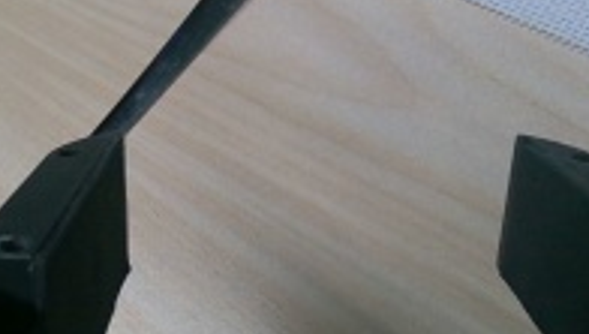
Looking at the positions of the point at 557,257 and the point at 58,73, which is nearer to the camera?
the point at 557,257

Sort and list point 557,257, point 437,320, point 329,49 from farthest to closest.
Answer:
point 329,49 > point 437,320 > point 557,257

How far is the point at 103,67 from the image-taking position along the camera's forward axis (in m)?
0.171

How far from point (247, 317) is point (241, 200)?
0.085ft

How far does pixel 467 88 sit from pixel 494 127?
0.011 m

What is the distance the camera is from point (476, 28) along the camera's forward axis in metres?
0.150

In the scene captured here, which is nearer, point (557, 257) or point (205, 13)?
point (557, 257)

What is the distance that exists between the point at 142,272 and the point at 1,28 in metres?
0.091

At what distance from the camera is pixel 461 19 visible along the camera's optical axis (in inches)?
5.97

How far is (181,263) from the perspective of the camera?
5.74 inches

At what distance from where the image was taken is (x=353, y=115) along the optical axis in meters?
0.149

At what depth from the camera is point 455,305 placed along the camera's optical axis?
13.0cm

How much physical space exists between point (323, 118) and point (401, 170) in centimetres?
2.2

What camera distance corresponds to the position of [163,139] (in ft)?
0.521

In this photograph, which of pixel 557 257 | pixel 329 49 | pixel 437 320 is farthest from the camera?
pixel 329 49

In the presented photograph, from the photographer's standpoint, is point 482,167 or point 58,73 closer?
point 482,167

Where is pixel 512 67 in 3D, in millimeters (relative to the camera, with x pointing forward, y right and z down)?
(145, 47, -22)

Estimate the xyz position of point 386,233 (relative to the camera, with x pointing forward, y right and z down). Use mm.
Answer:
(138, 19, 14)

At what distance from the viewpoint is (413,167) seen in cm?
14.2

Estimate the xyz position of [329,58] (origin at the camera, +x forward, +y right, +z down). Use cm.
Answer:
(15.6, 0.8, -2.6)

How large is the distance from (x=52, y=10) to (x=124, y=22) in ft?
0.083

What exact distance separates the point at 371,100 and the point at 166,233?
55 mm

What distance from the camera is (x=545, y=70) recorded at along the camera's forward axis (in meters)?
0.143
